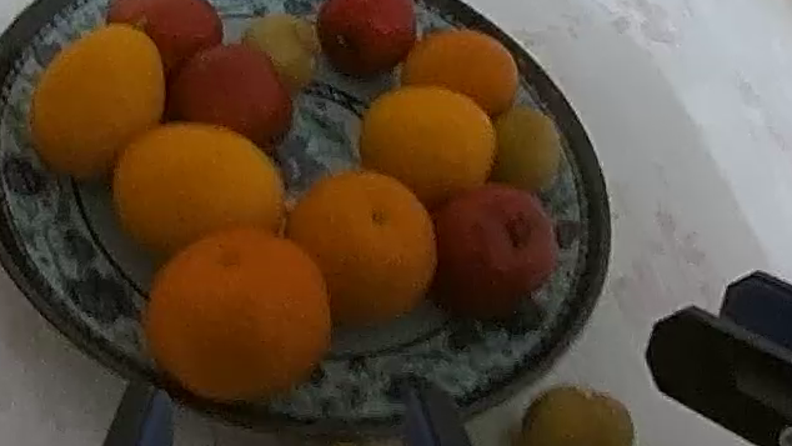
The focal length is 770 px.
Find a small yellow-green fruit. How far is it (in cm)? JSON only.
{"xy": [574, 444], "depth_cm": 15.4}
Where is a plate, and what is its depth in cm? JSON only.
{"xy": [53, 230], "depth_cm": 17.4}
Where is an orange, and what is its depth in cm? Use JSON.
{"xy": [234, 320], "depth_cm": 13.8}
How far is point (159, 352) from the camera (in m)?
0.143
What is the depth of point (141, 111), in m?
0.170
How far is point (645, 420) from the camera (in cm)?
18.4
